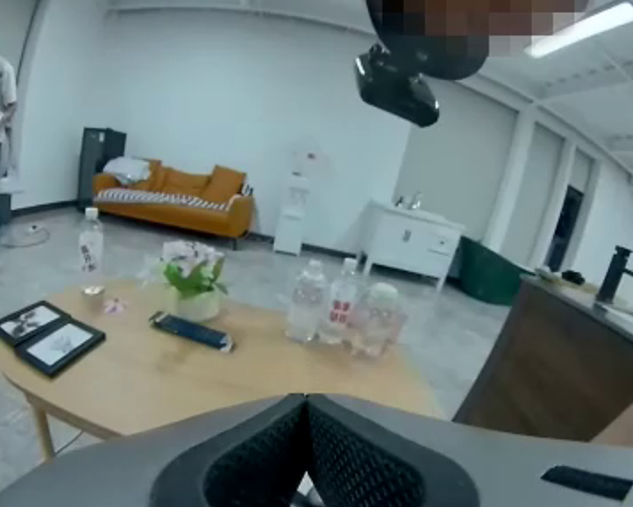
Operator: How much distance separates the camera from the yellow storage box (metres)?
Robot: Not visible.
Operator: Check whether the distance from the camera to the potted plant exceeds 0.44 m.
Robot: Yes.
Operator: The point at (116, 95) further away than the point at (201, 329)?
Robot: Yes.
